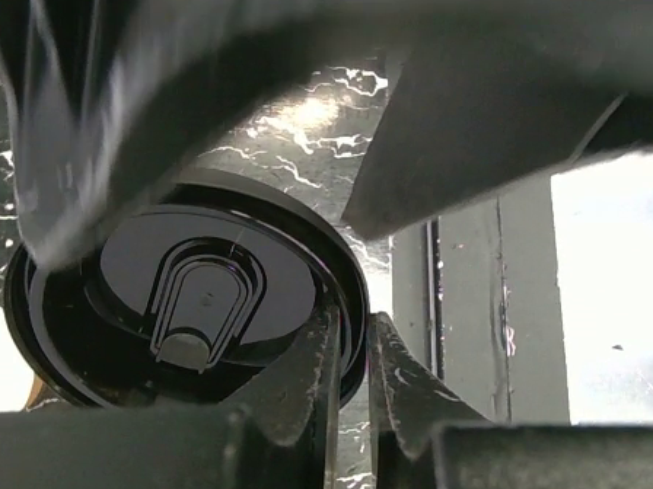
the surface at (513, 379) z-depth = 47.9cm
viewer distance to the surface at (605, 347) = 50.7cm
the surface at (83, 41) z distance from camera = 7.6cm
camera range gap the surface at (519, 350) over the surface at (193, 447) = 44.6cm
the surface at (395, 345) camera distance = 11.6cm
the surface at (82, 152) to the surface at (519, 350) dist = 46.6cm
